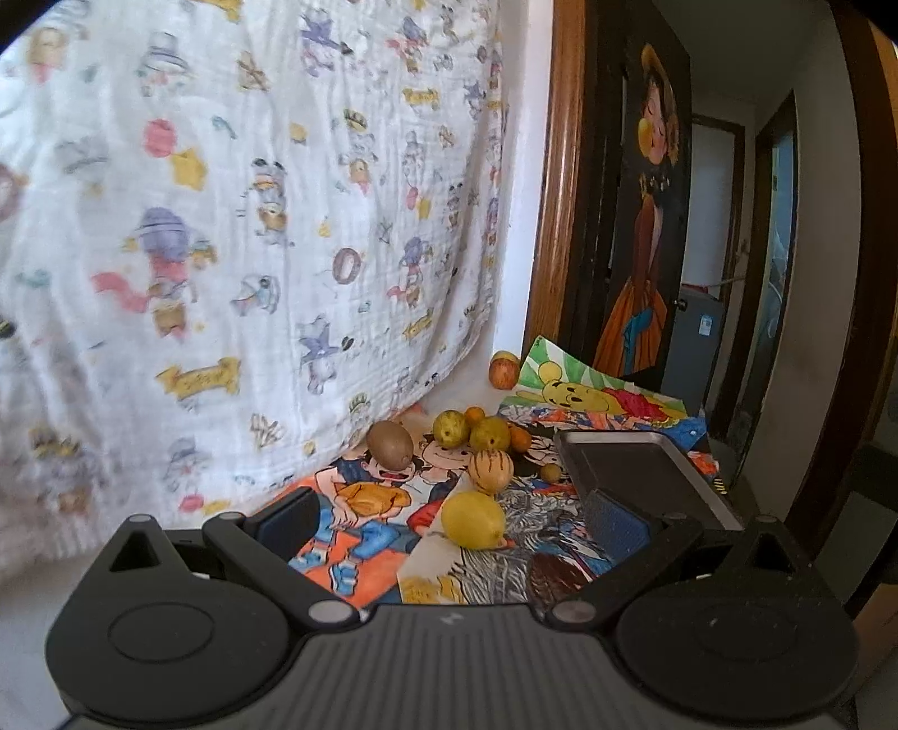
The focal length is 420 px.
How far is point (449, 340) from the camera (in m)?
0.653
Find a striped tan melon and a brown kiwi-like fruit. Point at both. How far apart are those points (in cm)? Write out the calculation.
Striped tan melon: pixel (491, 470), depth ≈ 45.8 cm
Brown kiwi-like fruit: pixel (391, 445), depth ≈ 48.3 cm
Offset in the image plane ≈ 11.7 cm
Depth offset = 48.3 − 45.8 = 2.5 cm
Total distance = √(offset in the image plane² + depth offset²) = √(11.7² + 2.5²) = 12.0 cm
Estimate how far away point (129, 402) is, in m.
0.212
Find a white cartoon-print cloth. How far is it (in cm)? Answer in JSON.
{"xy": [251, 204], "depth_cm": 26.2}
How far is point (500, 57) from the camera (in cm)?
57.6
